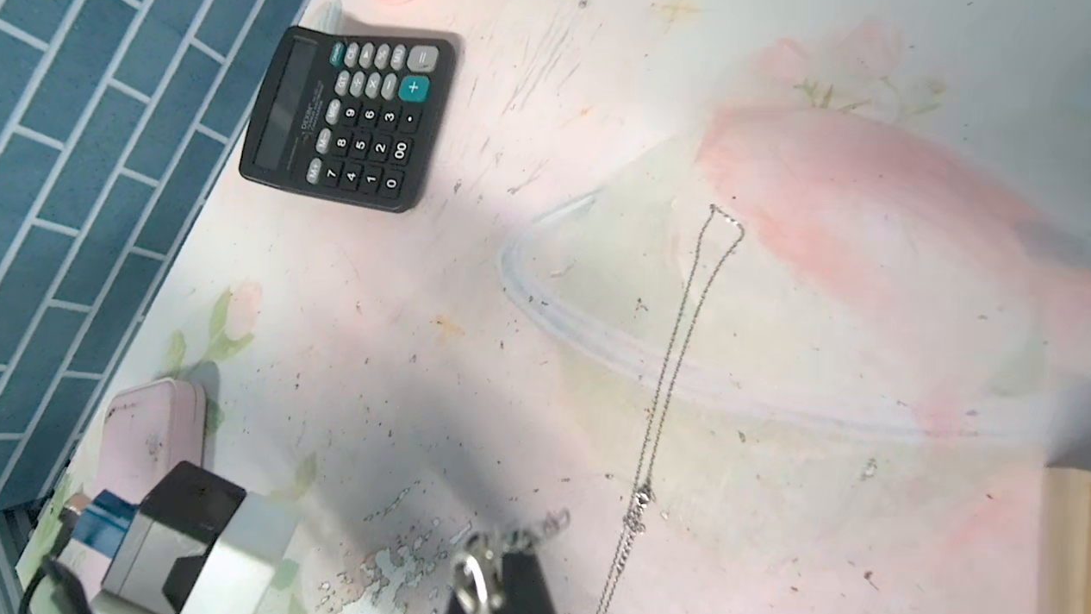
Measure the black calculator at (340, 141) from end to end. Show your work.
Physical span: about 11.5 cm
Edges: (328, 198), (362, 40)
Span in pixels = sqrt((362 - 328)^2 + (198 - 40)^2) = 162 px
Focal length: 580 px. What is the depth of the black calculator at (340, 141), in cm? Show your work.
Depth = focal length * physical span / span in pixels = 580 * 11.5 / 162 = 41.2 cm
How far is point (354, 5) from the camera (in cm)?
48.6
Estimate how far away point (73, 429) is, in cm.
57.6
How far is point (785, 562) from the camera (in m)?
0.243
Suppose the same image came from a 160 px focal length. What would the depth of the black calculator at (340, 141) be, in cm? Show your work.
Depth = focal length * physical span / span in pixels = 160 * 11.5 / 162 = 11.4 cm
